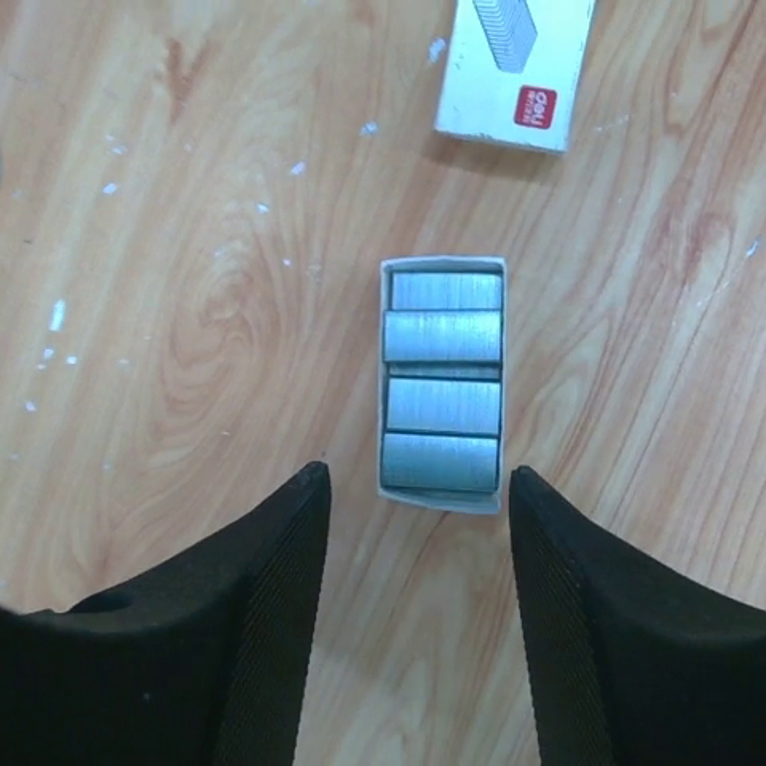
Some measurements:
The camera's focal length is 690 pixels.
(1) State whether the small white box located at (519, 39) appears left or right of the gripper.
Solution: right
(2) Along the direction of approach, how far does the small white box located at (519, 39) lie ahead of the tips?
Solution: about 8.0 centimetres
